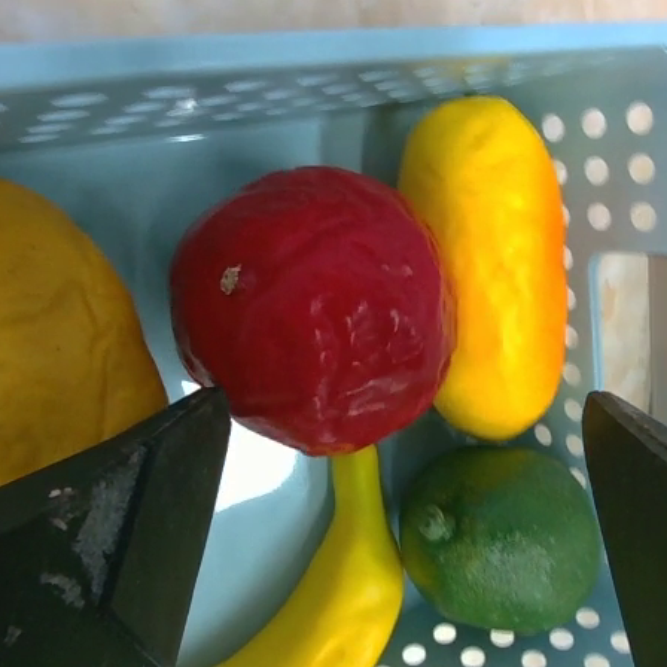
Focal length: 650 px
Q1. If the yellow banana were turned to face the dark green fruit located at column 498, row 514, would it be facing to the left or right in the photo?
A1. right

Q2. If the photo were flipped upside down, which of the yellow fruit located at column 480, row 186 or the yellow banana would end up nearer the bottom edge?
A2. the yellow fruit

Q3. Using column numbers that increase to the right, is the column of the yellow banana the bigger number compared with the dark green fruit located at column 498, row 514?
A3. no

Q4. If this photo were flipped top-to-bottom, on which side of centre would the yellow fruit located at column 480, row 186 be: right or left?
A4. right

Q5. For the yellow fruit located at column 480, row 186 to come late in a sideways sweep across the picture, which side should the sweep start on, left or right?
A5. left

